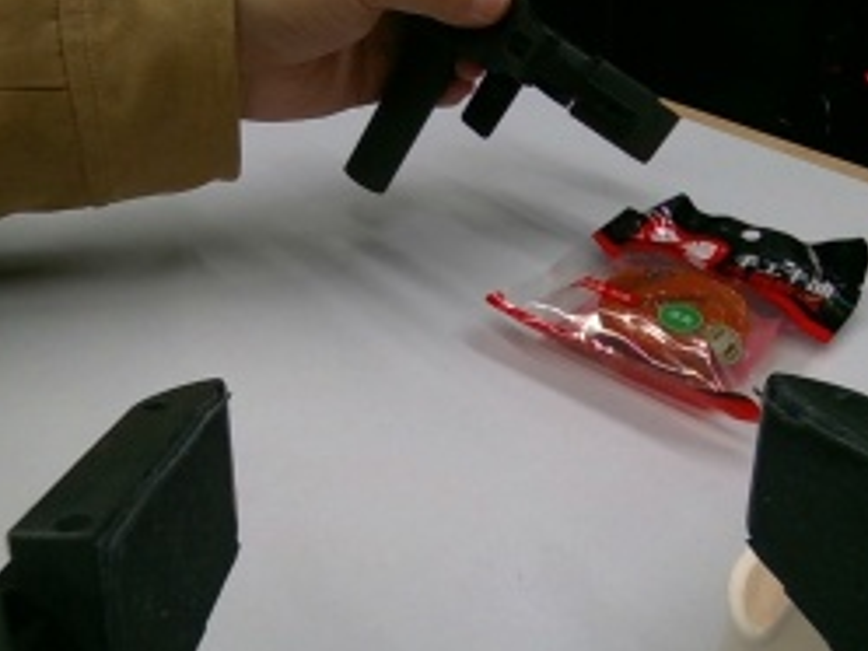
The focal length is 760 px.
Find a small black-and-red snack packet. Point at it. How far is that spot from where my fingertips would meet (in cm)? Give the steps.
Where the fingertips would meet: at (489, 415), depth ≈ 11.2 cm
Small black-and-red snack packet: at (803, 274), depth ≈ 34.6 cm
Ahead = object depth − fingertip depth = 34.6 − 11.2 = 23.4 cm
Right of the fingertips ≈ 16.2 cm
Down from the fingertips ≈ -5.0 cm
Straight-line distance = √(ahead² + right² + down²) = √(23.4² + 16.2² + (-5.0)²) = 28.9 cm
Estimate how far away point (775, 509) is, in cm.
9.3
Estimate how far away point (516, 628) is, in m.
0.21
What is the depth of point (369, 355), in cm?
31.1
